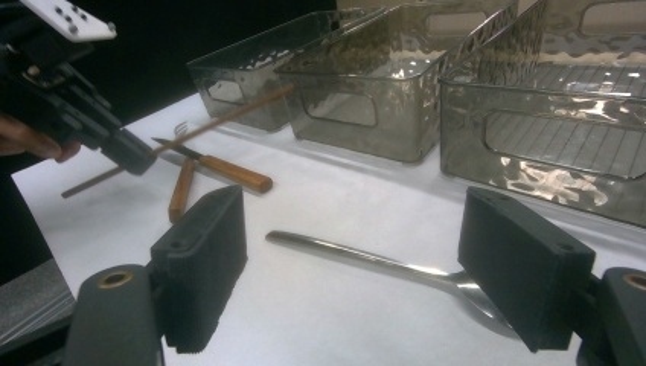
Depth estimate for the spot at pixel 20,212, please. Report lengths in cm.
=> Roughly 106.5 cm.
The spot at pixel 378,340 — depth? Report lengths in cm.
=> Roughly 16.7 cm.
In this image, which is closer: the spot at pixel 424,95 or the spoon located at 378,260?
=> The spoon located at 378,260.
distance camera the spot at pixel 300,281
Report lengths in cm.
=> Roughly 20.7 cm.
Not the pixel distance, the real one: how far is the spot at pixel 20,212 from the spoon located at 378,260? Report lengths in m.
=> Roughly 1.328 m.
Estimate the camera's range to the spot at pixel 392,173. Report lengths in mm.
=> Roughly 279 mm.
